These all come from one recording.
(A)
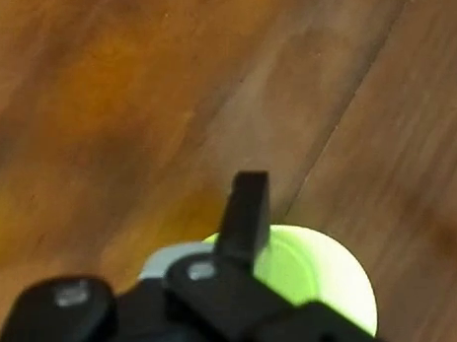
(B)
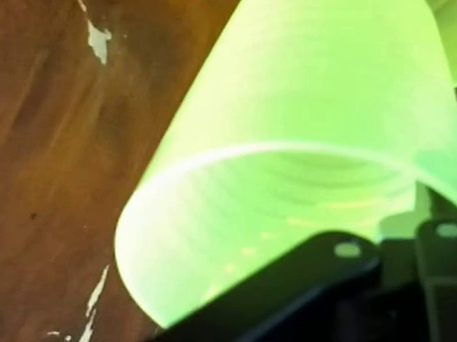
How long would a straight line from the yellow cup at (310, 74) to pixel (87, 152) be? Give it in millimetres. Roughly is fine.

143

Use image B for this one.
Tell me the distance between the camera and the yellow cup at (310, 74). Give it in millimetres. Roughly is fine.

148

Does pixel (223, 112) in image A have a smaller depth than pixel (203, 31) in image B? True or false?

False

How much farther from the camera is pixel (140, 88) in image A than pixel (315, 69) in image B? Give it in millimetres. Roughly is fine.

239

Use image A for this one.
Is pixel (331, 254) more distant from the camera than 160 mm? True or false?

True

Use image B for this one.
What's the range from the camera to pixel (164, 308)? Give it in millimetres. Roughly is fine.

165

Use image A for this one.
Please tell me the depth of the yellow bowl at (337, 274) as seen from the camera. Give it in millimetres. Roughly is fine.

397

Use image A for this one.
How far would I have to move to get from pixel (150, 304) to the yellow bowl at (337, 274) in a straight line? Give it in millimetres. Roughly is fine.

290

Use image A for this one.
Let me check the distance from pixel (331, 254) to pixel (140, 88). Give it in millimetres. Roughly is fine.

135

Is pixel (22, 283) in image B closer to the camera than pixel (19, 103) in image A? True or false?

True

